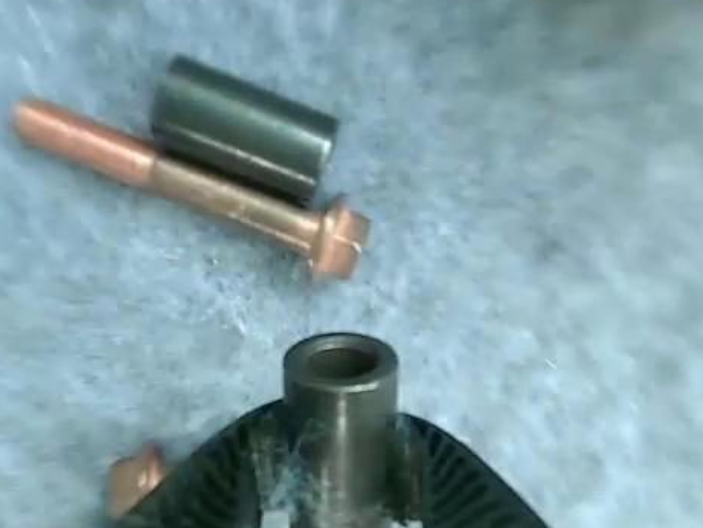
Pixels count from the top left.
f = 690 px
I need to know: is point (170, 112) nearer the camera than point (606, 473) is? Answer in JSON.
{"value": true}
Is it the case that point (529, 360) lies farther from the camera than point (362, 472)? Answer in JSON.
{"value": true}
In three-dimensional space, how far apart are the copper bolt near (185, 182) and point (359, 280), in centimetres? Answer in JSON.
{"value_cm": 4.3}
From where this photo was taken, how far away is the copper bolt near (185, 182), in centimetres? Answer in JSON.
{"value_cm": 14.0}
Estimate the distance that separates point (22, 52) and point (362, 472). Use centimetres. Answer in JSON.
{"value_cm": 10.6}
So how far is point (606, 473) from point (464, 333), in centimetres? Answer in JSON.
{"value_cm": 5.3}
